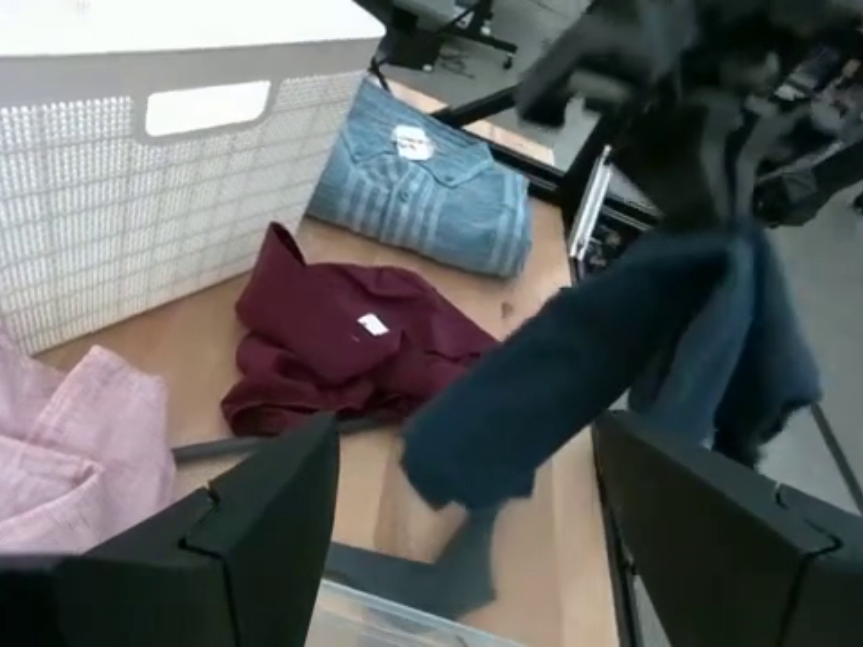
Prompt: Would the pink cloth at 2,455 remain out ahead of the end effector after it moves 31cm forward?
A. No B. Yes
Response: A. No

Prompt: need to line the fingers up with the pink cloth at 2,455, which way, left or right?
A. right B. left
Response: B. left

